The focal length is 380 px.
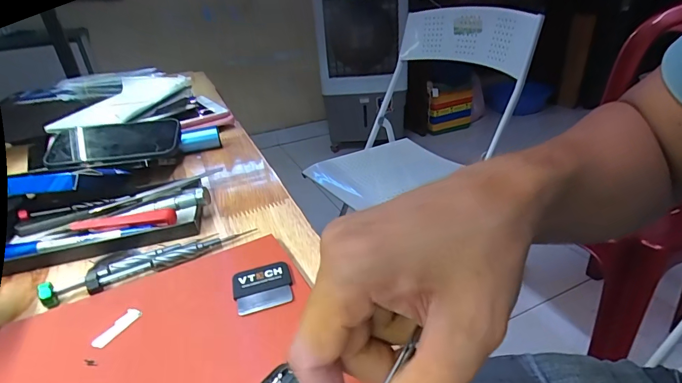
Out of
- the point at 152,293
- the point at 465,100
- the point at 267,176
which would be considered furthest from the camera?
the point at 465,100

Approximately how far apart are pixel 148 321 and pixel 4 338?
0.291 ft

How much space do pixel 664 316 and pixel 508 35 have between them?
84.5 cm

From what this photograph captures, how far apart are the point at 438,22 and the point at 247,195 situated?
32.31 inches

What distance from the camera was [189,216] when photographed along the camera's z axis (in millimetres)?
360

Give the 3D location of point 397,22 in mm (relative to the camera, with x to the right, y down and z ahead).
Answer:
(240, -712, 1620)

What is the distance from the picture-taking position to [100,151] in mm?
447

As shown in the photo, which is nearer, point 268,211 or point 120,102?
point 268,211

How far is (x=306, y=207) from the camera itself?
6.138 feet

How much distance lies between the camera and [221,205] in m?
0.386

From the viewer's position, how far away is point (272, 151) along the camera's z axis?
214.4 centimetres

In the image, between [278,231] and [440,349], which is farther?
[278,231]

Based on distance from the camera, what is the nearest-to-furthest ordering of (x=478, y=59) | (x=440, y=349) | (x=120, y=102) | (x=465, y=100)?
(x=440, y=349) → (x=120, y=102) → (x=478, y=59) → (x=465, y=100)

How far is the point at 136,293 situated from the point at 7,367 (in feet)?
0.247

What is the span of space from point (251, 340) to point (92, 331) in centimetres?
10.5

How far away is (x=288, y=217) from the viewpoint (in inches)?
14.07

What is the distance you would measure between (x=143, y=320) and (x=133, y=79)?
1.853ft

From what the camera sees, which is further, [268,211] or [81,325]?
[268,211]

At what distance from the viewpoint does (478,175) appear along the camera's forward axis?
17.9 cm

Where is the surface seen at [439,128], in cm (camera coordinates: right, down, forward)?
(56.2, -35.8, 218.2)

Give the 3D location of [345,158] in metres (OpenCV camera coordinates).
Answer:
(0.014, -0.095, 1.119)

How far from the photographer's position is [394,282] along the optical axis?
139 millimetres

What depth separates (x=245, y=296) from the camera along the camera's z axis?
0.842ft
